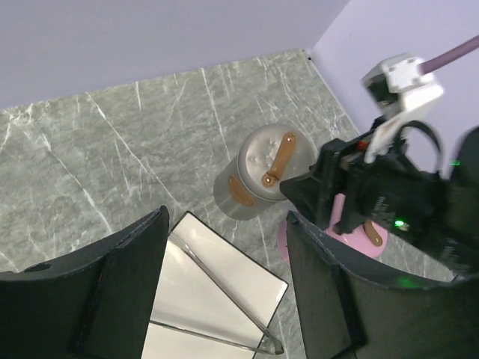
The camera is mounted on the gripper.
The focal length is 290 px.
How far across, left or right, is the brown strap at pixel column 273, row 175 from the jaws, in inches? Right 2.0 in
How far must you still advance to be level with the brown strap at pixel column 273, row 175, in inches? 6.9 in
